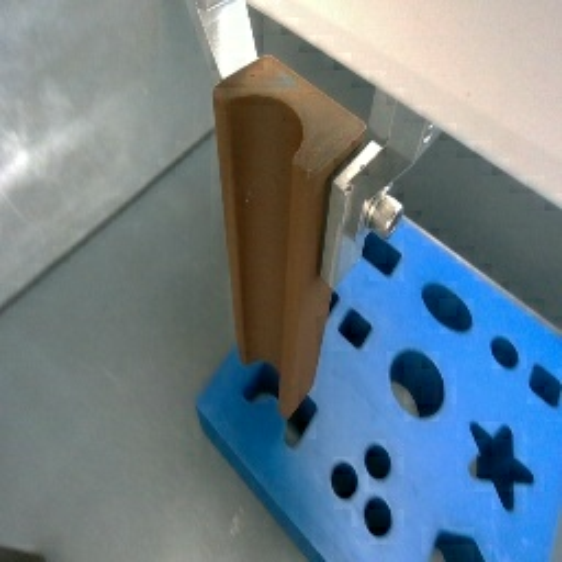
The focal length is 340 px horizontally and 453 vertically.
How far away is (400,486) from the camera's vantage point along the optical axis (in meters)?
0.23

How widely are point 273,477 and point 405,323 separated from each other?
144 millimetres

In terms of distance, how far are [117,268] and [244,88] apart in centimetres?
27.8

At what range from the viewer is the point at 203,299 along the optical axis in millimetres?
344

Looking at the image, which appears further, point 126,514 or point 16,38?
point 16,38

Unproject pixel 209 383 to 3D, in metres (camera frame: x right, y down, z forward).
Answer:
(-0.048, 0.057, 0.254)

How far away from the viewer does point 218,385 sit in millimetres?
254

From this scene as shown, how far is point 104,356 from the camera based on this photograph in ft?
1.02

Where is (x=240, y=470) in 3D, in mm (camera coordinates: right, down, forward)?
(-26, 108, 258)

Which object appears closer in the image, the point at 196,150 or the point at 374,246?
the point at 374,246

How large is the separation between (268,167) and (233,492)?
0.685 ft

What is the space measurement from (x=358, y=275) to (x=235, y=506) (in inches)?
6.93

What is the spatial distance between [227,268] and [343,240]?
25.4cm

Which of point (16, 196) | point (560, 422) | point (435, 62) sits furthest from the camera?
point (16, 196)

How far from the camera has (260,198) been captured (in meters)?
0.15

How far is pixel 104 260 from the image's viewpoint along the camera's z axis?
0.36 m

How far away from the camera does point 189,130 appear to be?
434mm

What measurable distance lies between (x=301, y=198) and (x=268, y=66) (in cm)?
5.0

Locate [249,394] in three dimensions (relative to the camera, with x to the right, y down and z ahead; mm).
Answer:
(-20, 66, 267)

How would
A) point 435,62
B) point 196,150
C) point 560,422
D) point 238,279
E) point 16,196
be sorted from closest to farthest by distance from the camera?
point 435,62 < point 238,279 < point 560,422 < point 16,196 < point 196,150

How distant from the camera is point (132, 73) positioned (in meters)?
0.39

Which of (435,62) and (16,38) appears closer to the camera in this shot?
(435,62)

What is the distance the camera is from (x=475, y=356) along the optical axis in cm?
27.6
